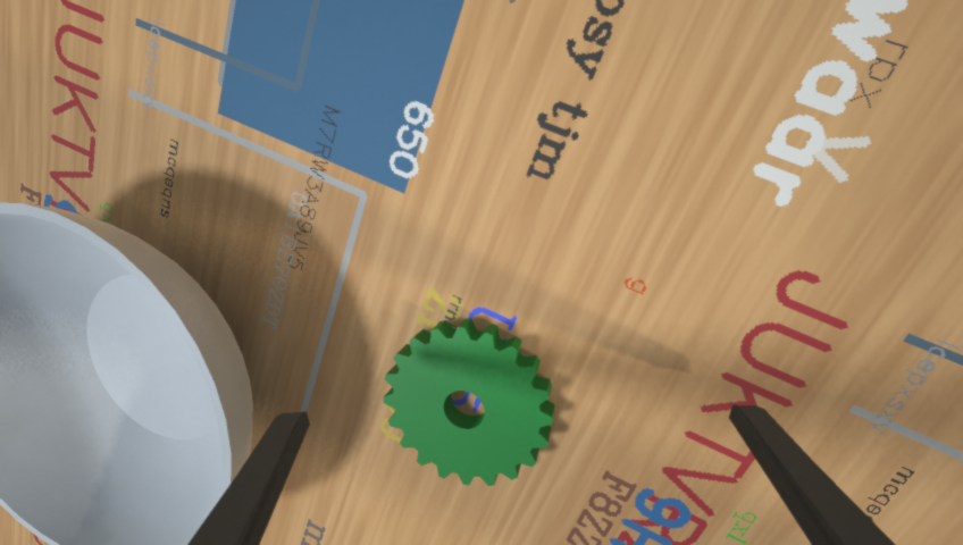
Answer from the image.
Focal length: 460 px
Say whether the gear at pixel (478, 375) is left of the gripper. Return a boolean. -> true
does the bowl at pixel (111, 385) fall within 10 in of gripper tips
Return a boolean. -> true
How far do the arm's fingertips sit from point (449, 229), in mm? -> 56 mm
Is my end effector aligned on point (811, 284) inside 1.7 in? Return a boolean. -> false
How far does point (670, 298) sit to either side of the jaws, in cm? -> 4 cm right
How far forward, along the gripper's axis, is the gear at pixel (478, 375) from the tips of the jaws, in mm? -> 20 mm
